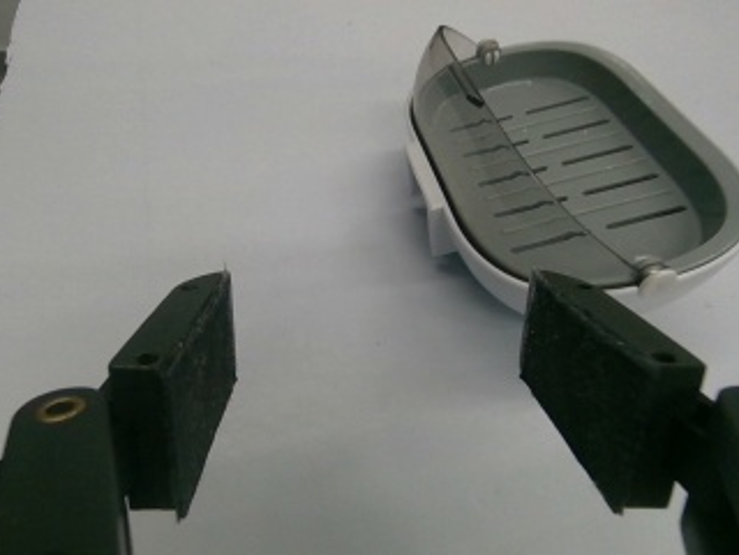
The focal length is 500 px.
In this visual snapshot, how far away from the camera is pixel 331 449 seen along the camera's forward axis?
0.476 ft

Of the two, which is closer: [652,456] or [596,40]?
[652,456]

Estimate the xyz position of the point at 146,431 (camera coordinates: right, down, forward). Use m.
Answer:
(-0.031, 0.021, 0.066)

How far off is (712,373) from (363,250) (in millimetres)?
130

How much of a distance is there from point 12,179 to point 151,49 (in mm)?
118

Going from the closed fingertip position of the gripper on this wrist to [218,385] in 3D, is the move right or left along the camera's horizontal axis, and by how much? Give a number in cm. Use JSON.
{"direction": "left", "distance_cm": 2.7}

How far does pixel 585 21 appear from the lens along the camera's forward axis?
1.197ft

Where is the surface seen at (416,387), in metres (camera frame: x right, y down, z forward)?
(0.015, 0.035, 0.162)

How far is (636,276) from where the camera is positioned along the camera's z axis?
14.1cm

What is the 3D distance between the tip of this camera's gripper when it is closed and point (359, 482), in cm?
5.6

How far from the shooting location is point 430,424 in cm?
15.5

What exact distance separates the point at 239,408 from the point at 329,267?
0.06 m

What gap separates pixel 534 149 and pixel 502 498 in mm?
126

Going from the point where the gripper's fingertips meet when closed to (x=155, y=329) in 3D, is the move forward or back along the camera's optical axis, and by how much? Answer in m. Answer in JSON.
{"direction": "back", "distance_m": 0.039}

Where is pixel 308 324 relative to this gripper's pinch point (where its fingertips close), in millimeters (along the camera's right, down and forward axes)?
(-21, 9, 57)

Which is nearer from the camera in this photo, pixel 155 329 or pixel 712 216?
pixel 155 329

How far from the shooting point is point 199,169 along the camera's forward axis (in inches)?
8.38

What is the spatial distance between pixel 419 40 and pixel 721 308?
0.22 metres

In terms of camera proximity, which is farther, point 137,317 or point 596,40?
point 596,40

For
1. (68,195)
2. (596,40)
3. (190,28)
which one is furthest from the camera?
(596,40)

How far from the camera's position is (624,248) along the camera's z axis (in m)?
0.17

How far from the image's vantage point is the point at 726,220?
0.15 m

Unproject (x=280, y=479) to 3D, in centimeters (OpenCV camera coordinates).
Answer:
(-2.5, 5.6, 13.7)

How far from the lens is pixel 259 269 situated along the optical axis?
183mm

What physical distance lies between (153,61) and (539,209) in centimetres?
22.5

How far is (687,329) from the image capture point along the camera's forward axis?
7.66 inches

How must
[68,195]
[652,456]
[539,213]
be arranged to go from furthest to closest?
[68,195] → [539,213] → [652,456]
